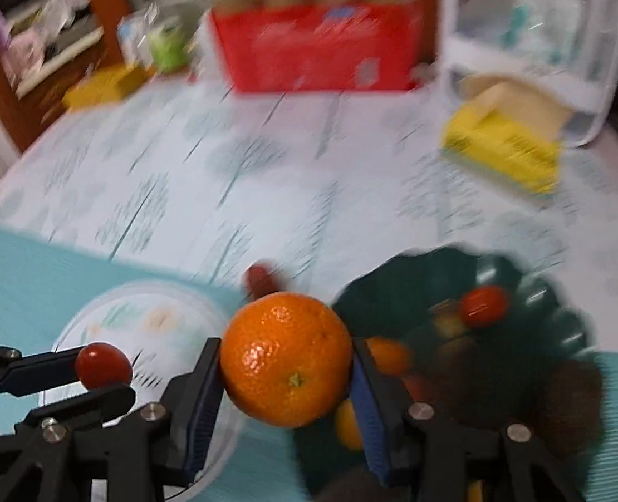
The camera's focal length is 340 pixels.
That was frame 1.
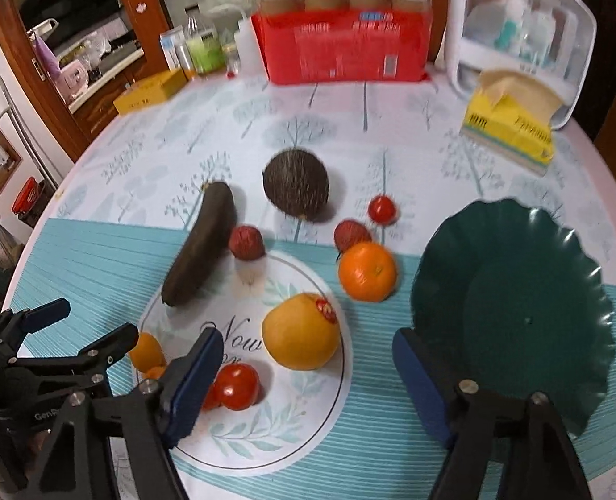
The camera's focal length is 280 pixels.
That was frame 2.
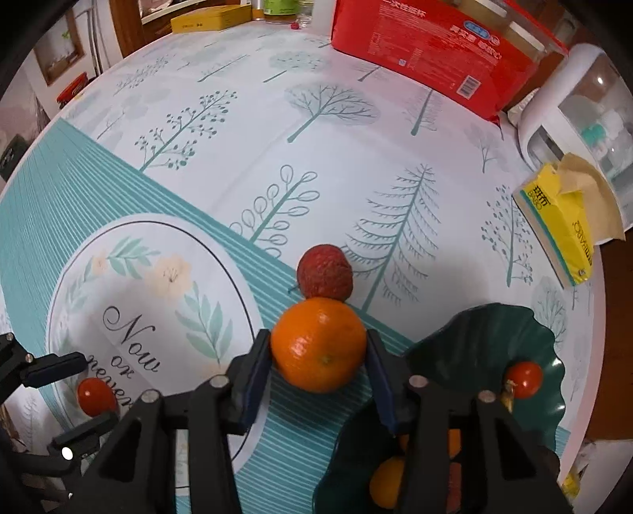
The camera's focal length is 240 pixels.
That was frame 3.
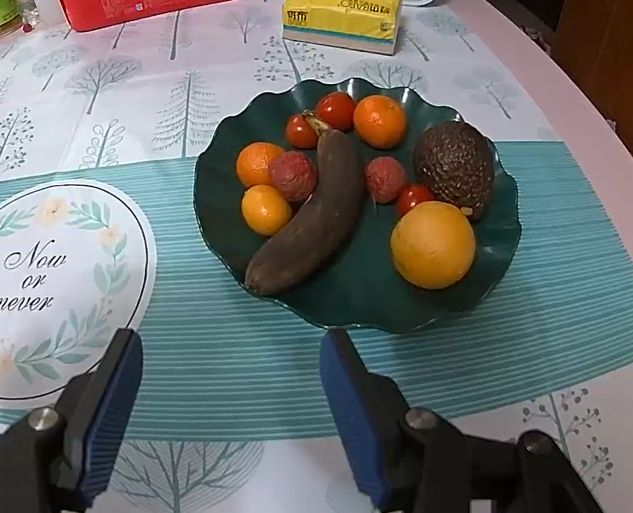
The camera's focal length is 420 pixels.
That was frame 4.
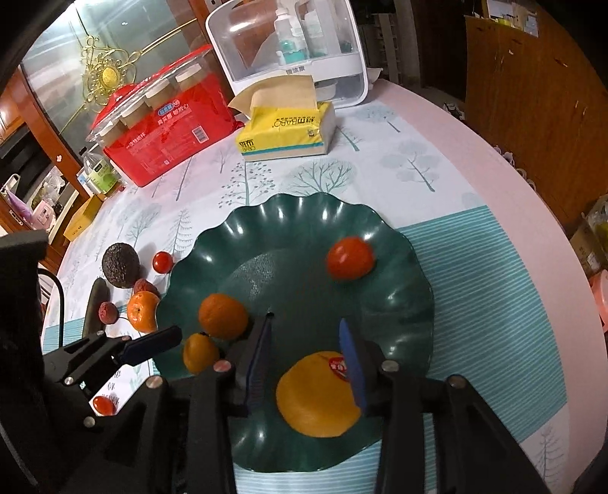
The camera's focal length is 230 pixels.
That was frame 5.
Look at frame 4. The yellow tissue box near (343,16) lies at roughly 41 cm from the camera.
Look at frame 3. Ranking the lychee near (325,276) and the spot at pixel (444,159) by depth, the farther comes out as the spot at pixel (444,159).
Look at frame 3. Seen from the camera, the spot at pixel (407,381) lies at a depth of 8 cm.
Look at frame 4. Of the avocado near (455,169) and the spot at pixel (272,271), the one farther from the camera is the avocado near (455,169).
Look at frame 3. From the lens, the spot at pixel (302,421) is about 12 cm away.
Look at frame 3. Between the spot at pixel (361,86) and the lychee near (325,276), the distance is 25 cm.
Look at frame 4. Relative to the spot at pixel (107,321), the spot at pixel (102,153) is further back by 9 cm.
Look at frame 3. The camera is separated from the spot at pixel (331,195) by 16 cm.
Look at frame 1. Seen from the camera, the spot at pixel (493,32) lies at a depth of 32 cm.
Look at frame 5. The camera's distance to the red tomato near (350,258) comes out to 17 cm.
